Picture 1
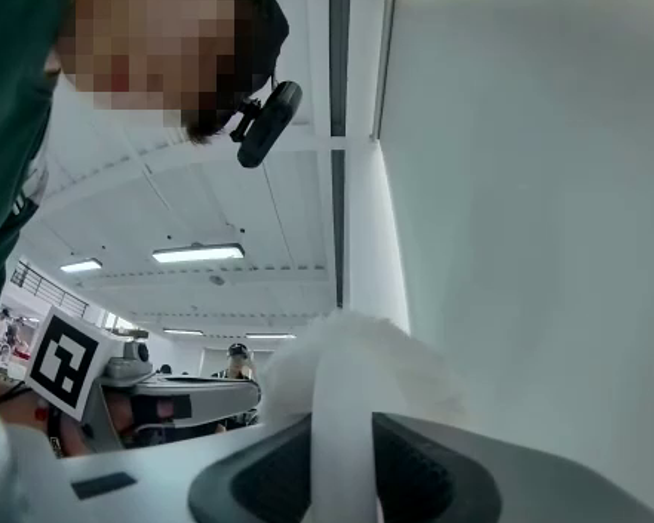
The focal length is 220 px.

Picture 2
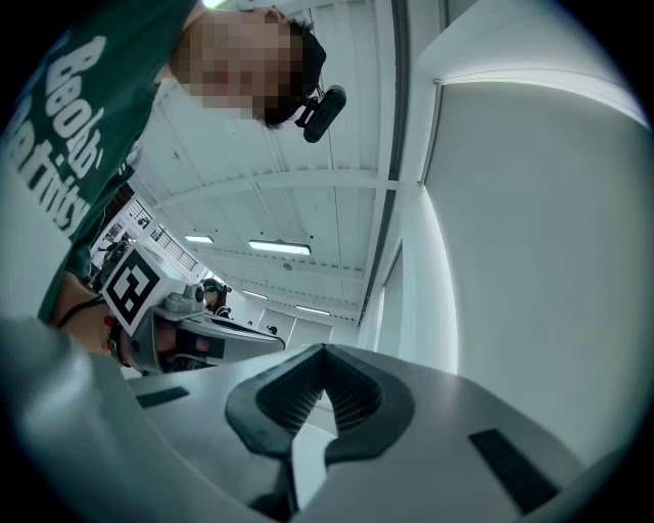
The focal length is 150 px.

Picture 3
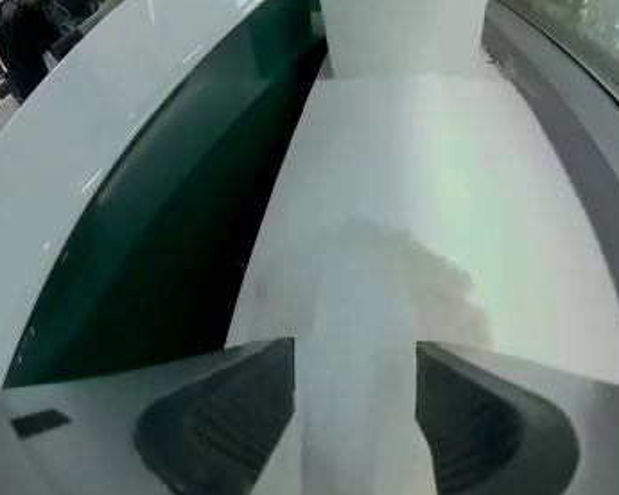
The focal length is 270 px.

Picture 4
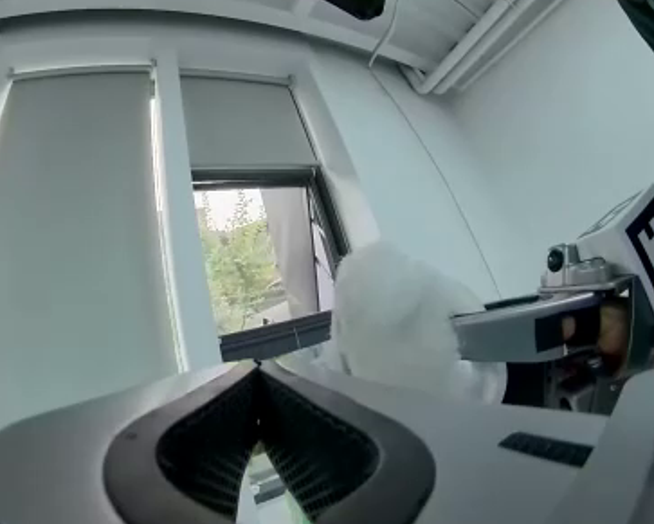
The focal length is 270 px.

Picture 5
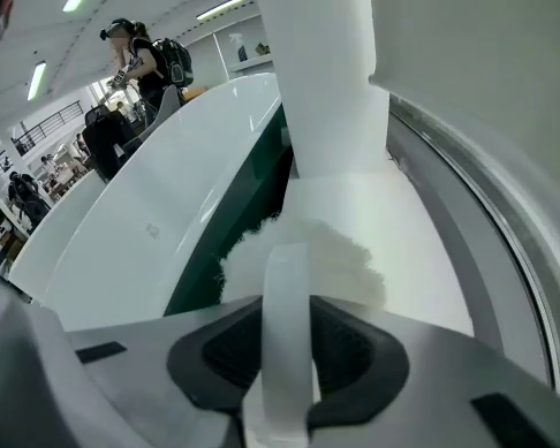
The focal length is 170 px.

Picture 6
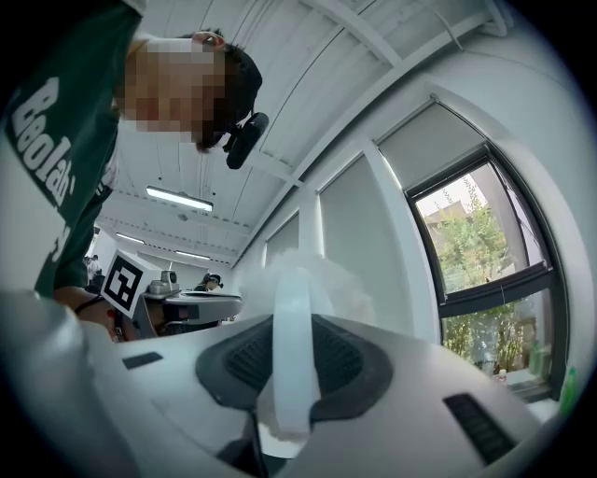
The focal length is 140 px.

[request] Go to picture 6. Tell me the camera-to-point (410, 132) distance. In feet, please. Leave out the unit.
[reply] 2.6
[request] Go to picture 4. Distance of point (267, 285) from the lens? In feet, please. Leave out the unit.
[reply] 4.4
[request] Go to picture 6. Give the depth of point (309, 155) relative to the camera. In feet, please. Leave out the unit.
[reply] 4.6
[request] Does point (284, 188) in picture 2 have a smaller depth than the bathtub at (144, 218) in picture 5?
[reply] no
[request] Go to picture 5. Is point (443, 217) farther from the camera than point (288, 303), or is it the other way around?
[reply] point (443, 217)
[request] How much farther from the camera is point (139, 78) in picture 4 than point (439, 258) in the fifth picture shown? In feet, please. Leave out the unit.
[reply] 2.5
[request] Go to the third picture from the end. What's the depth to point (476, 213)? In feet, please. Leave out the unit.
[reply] 5.7
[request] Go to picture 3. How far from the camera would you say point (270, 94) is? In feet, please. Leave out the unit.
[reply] 1.1
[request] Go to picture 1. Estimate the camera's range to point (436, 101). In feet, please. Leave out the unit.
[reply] 1.4
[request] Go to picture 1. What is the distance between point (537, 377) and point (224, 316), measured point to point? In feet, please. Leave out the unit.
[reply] 17.3
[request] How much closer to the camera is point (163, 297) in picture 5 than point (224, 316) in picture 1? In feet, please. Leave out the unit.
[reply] 14.8
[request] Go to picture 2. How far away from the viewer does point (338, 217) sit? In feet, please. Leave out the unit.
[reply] 6.6
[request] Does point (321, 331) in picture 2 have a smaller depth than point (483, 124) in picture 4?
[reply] no
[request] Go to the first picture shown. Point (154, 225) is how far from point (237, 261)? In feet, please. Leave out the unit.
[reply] 3.6
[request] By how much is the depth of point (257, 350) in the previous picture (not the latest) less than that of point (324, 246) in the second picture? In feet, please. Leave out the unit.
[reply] 8.3
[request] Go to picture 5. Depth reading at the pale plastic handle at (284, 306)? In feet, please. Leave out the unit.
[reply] 0.3
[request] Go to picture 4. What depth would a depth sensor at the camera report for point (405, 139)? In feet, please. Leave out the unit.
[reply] 5.1
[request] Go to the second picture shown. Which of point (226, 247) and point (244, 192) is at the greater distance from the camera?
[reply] point (226, 247)
